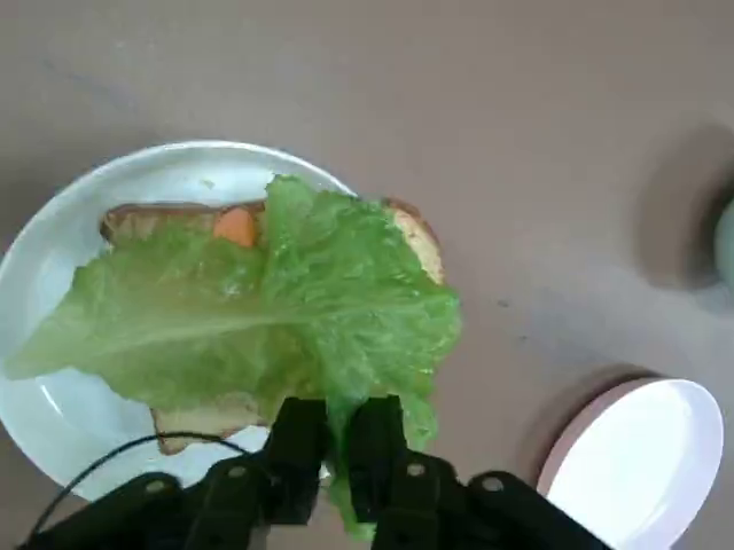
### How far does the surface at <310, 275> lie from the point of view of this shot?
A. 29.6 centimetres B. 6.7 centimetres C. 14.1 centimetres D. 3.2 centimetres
C.

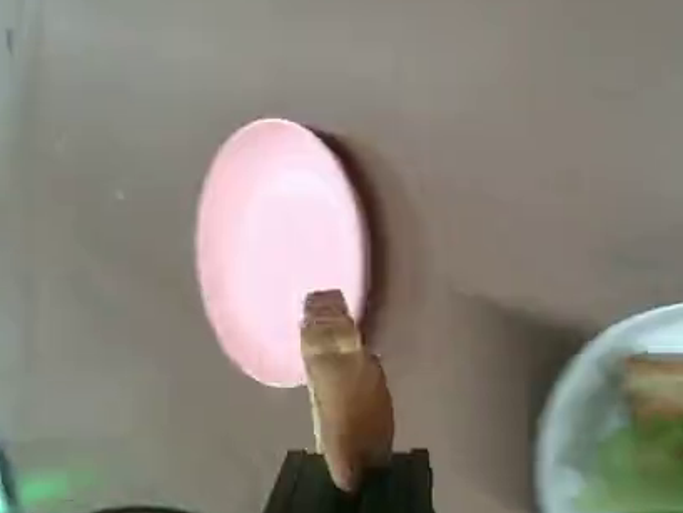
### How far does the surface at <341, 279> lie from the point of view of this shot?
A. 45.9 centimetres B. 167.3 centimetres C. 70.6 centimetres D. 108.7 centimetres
A.

